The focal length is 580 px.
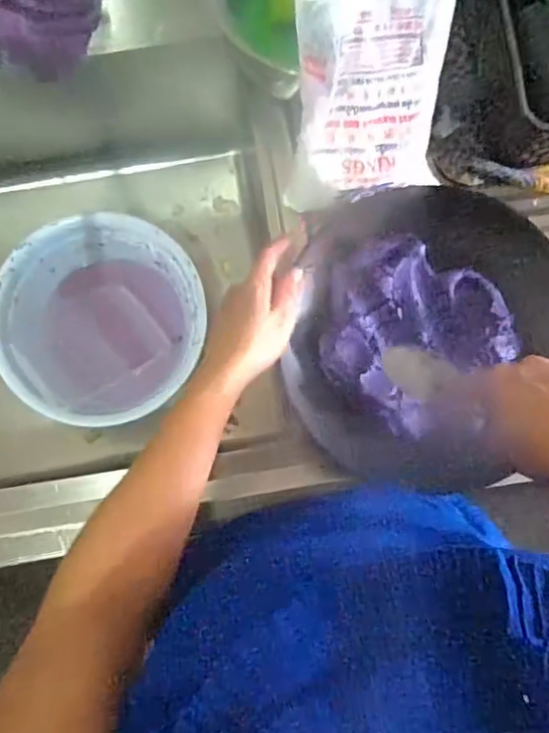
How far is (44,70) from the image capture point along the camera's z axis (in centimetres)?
56.1

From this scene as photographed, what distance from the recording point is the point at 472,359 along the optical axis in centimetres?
52.6

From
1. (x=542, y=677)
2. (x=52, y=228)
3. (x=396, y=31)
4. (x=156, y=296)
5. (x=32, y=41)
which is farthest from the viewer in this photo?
(x=156, y=296)

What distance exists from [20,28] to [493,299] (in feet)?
1.624

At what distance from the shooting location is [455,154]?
56.5cm

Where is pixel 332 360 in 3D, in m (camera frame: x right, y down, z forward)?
(0.052, -0.005, 0.526)

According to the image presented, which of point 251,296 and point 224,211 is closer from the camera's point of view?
point 251,296

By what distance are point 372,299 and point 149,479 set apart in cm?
26.3

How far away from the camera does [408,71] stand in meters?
0.458

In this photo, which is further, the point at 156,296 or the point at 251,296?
the point at 156,296

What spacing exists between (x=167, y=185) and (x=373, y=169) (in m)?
0.394

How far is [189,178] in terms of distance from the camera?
803 millimetres

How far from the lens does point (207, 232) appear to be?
79.2 centimetres

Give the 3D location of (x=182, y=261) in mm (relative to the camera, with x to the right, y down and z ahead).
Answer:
(-110, -125, 698)

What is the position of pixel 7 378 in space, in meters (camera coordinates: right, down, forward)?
(-0.307, 0.014, 0.664)

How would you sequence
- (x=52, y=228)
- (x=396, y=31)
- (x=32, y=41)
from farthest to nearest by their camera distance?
1. (x=52, y=228)
2. (x=32, y=41)
3. (x=396, y=31)

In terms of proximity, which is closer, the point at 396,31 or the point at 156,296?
the point at 396,31

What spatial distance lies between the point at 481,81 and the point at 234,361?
34.9 cm

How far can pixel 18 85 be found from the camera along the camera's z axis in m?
0.732

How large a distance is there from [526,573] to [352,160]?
0.362 m

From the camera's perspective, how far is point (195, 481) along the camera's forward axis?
1.349 ft

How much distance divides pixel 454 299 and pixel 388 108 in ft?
0.567

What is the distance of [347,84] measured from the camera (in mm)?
457
